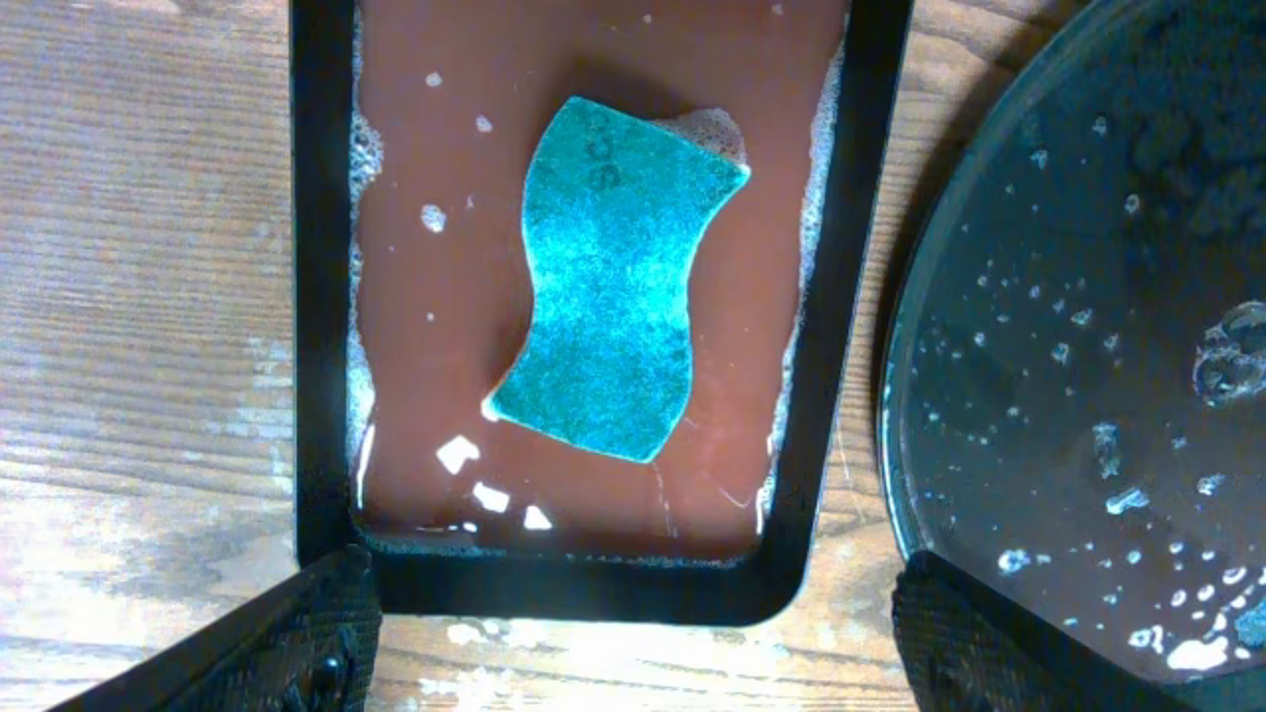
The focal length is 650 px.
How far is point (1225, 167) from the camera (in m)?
0.256
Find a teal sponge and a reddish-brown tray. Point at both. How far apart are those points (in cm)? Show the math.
Teal sponge: pixel (602, 287), depth ≈ 22.2 cm
Reddish-brown tray: pixel (325, 297), depth ≈ 22.7 cm
Difference in the image plane ≈ 9.9 cm
Depth difference = 22.7 − 22.2 = 0.5 cm
Distance = √(difference in the image plane² + depth difference²) = √(9.9² + 0.5²) = 9.9 cm
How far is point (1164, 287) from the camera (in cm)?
26.7
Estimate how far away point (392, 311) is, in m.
0.242
